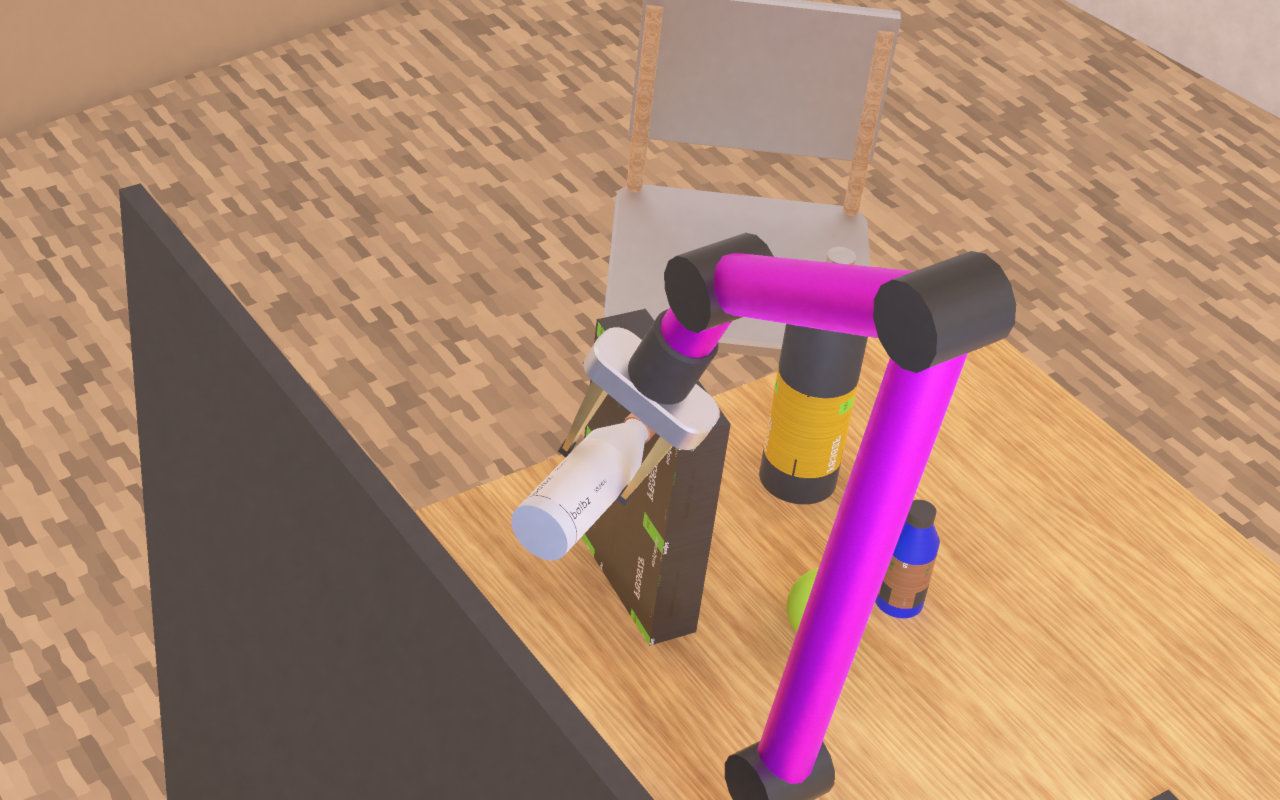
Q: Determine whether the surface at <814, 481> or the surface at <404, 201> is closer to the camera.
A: Looking at the surface at <814, 481> and the surface at <404, 201>, what sits nearer the lens is the surface at <814, 481>.
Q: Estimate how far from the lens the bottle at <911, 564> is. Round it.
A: The range from the camera to the bottle at <911, 564> is 2.1 m.
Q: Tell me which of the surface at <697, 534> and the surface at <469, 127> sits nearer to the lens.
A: Measured from the camera, the closer of the surface at <697, 534> and the surface at <469, 127> is the surface at <697, 534>.
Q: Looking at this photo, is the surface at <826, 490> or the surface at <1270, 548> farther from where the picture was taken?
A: Of the pair the surface at <826, 490> and the surface at <1270, 548>, the one farther out is the surface at <1270, 548>.
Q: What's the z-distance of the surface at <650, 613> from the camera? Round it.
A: The camera is separated from the surface at <650, 613> by 2.1 m.
